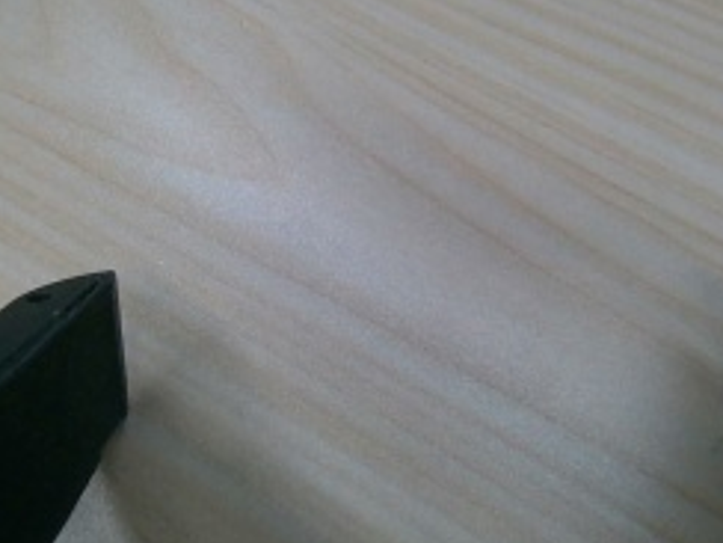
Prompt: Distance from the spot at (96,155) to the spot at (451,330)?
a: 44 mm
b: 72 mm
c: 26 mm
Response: b

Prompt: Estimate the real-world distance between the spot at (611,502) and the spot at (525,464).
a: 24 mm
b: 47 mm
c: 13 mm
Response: c

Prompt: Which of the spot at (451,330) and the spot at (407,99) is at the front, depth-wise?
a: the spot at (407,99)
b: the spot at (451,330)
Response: b

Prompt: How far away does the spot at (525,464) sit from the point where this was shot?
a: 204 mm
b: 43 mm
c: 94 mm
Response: c

